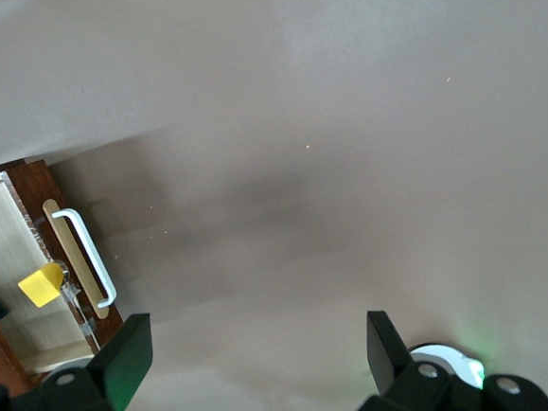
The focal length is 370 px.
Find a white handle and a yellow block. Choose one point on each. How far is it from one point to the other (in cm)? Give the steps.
White handle: pixel (70, 214), depth ~ 53.8 cm
Yellow block: pixel (41, 287), depth ~ 54.7 cm
Difference in the image plane ~ 12.2 cm
Depth difference = 54.7 - 53.8 = 0.9 cm
Total distance = sqrt(difference in the image plane**2 + depth difference**2) = sqrt(12.2**2 + 0.9**2) = 12.2 cm
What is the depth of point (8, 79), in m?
0.636
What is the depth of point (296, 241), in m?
0.684
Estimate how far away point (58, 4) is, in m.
0.592
